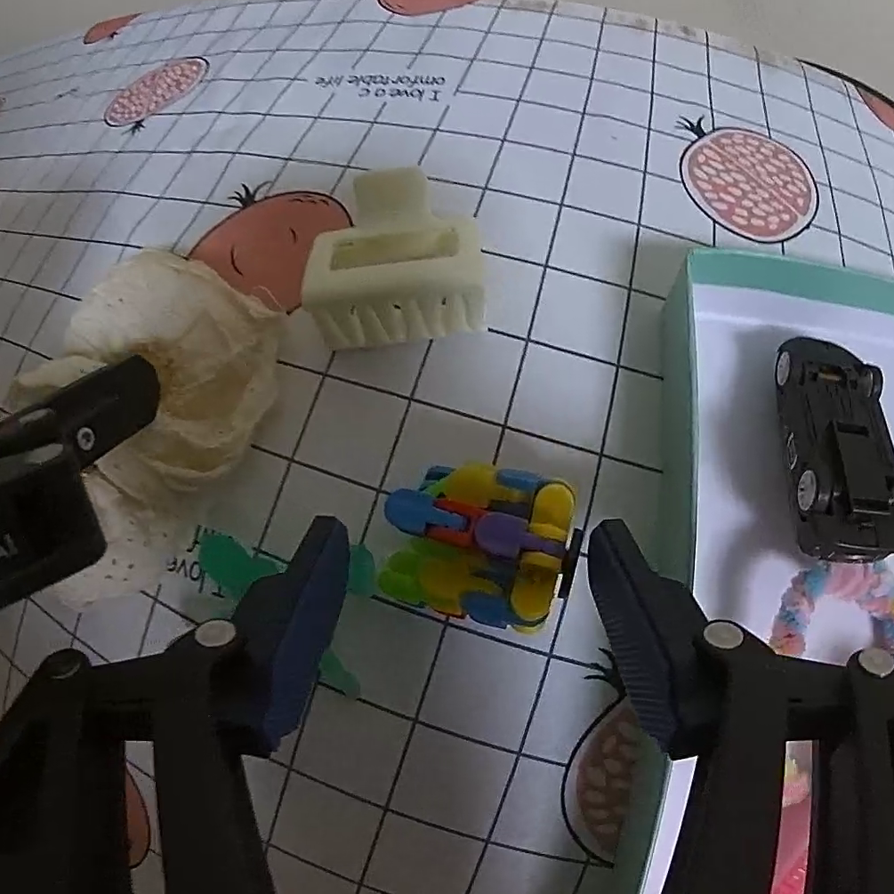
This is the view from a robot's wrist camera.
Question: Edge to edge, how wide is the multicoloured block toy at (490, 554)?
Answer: 3.9 centimetres

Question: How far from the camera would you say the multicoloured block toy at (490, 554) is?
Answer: 11.0 centimetres

